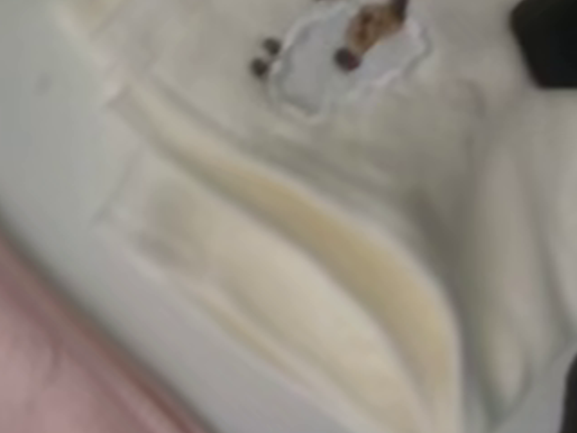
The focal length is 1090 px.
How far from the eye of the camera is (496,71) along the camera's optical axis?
30.8cm

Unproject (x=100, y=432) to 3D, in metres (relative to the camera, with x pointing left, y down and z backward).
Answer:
(0.048, 0.055, -0.282)

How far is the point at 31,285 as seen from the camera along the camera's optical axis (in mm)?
274

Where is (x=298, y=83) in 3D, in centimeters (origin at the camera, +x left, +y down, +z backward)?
(-0.3, -3.5, -29.1)

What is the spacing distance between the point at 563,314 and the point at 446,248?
0.040 meters

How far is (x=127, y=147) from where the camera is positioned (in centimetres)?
27.8

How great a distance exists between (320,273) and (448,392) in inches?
1.88

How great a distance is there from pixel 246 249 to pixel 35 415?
2.68 inches

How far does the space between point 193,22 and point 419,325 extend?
0.101 metres

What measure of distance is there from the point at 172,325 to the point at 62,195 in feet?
0.146

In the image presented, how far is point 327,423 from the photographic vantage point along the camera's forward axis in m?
0.303

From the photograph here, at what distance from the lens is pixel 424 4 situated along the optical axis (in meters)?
0.300

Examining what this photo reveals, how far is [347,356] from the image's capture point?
30.2cm

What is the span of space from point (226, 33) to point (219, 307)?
72 millimetres

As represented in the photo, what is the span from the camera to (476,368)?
0.307 metres

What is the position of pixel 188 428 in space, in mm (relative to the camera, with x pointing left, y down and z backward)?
(26, 55, -290)

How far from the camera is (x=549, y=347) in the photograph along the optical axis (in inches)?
12.41

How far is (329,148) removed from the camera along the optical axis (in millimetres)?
295
